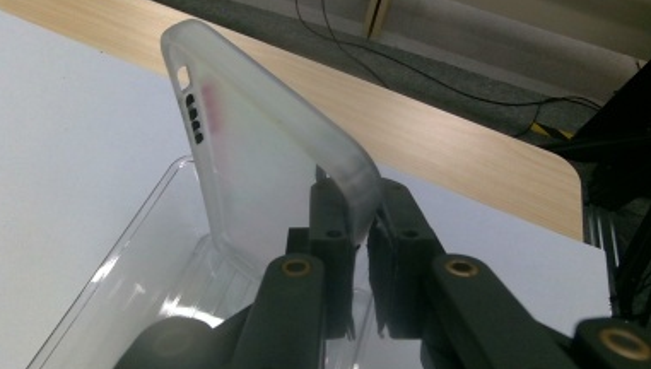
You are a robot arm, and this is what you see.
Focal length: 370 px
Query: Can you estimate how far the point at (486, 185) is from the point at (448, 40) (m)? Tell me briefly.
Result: approx 1.44 metres
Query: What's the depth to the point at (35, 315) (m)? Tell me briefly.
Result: Approximately 0.18 metres.
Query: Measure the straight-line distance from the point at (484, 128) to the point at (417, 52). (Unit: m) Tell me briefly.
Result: Straight line: 1.29 metres.
